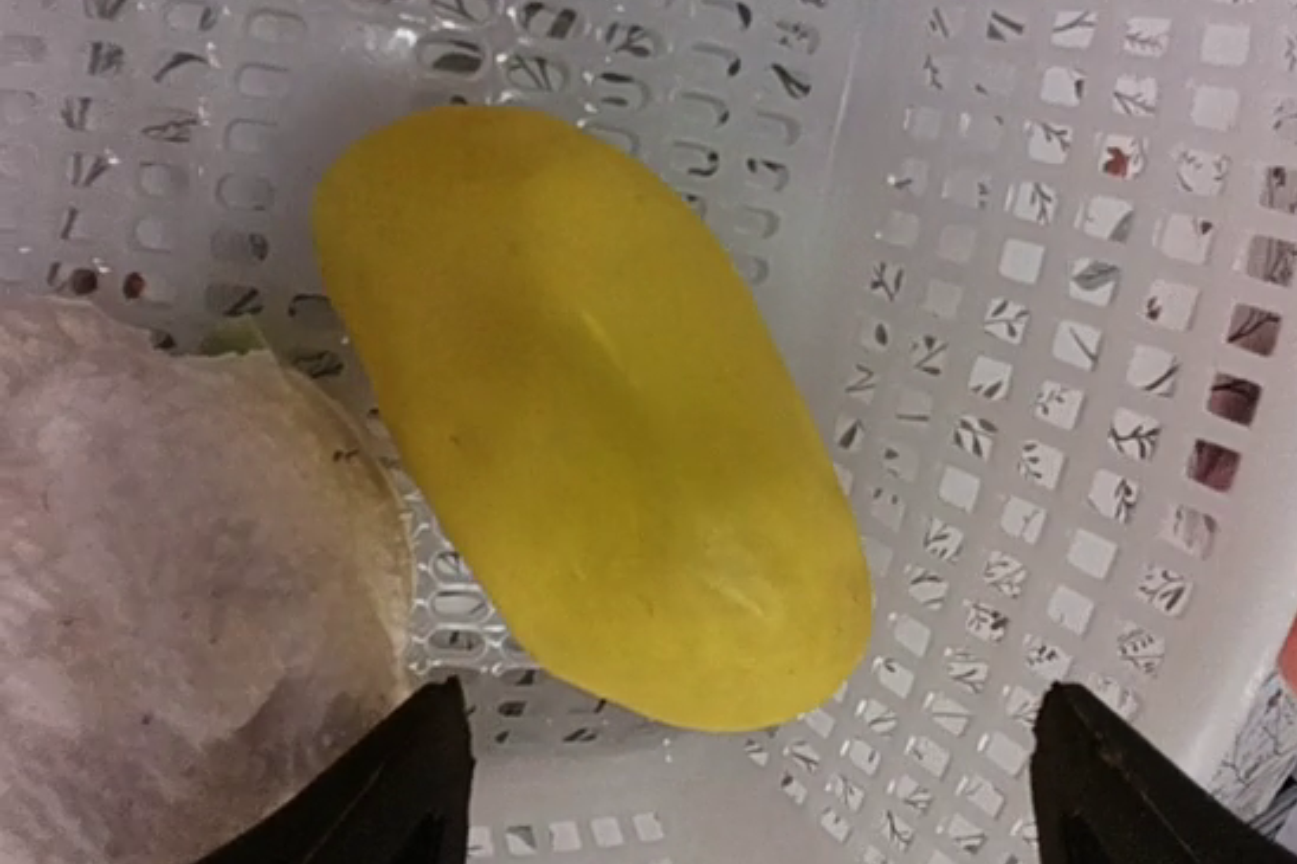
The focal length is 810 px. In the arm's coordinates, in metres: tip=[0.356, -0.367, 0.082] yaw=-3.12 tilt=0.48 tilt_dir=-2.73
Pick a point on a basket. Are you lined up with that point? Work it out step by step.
Basket: pixel (1033, 72)
Spot straight below the gripper: (698, 652)
Gap right in the picture ≈ 0.071 m
Gap up in the picture ≈ 0.082 m
Picture right, in the arm's axes = (cos(yaw), sin(yaw)) = (cos(-3.12), sin(-3.12)) = (-1.000, -0.022)
Picture up, in the arm's axes = (-sin(yaw), cos(yaw)) = (0.022, -1.000)
Move = gap right · picture right + gap up · picture up = 0.071 · (-1.000, -0.022) + 0.082 · (0.022, -1.000) = (-0.069, -0.084) m
Target = tip + move = (0.356, -0.367) + (-0.069, -0.084) = (0.287, -0.451) m
Distance to move = √((-0.069)² + (-0.084)²) = 0.109 m
Lined up (within 0.02 m)? 0.109 ≥ 0.02, so no
